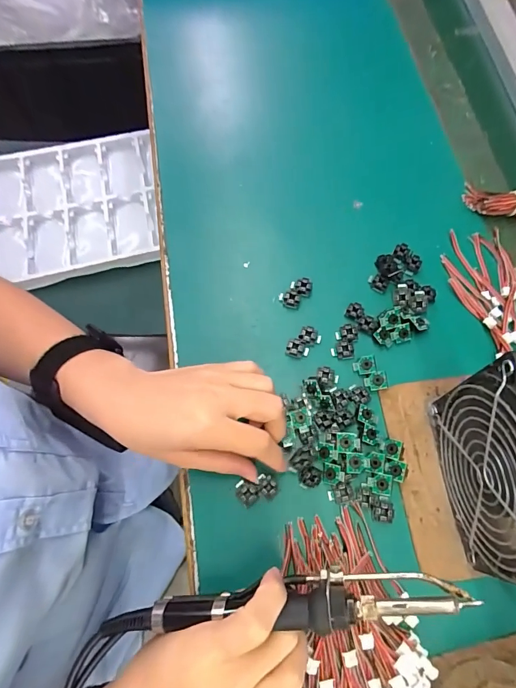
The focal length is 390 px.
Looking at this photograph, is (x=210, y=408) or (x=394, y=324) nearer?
(x=210, y=408)

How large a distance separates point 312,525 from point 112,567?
22.6 centimetres

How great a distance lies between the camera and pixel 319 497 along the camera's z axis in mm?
277

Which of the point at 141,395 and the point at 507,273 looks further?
the point at 507,273

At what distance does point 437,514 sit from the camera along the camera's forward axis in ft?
0.87

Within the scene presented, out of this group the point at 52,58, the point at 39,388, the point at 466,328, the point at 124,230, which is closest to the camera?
the point at 39,388

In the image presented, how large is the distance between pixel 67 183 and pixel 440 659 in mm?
876

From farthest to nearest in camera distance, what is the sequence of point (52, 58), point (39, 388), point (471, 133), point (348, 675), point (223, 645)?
point (52, 58) → point (471, 133) → point (39, 388) → point (348, 675) → point (223, 645)

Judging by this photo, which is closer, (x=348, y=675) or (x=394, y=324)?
(x=348, y=675)

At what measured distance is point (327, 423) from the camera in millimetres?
293

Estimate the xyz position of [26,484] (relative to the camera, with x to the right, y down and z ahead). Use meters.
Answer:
(-0.141, 0.090, 0.247)

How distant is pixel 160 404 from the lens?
256 millimetres

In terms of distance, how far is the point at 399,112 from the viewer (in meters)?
0.54

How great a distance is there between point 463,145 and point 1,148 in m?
0.84

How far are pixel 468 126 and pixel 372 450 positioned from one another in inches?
14.91

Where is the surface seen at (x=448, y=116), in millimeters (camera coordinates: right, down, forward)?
(218, -250, 436)

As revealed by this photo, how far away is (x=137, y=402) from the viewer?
0.860 ft

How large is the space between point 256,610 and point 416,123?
1.822 ft

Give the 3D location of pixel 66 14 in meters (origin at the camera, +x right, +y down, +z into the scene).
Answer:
(-0.385, -0.668, 0.887)

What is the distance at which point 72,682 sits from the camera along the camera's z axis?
0.22m

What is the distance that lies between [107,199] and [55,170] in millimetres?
136

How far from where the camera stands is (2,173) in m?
0.78

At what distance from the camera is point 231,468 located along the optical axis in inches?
10.59
